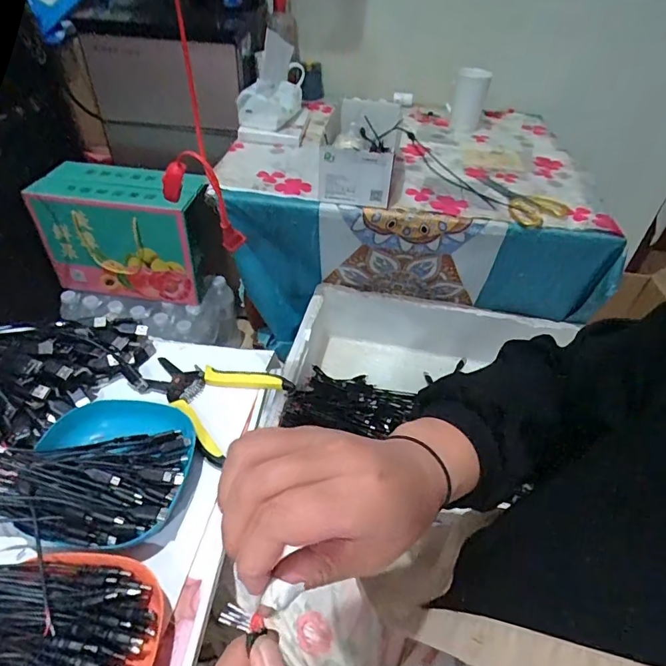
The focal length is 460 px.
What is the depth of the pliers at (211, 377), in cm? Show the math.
Edges: (144, 381), (223, 453)
Physical size parallel to the image plane ≈ 11.6 cm
Apparent size = √((223 - 144)² + (453 - 381)²) = 107 px
Distance = focal length · physical size / apparent size = 460 · 11.6 / 107 = 49.9 cm
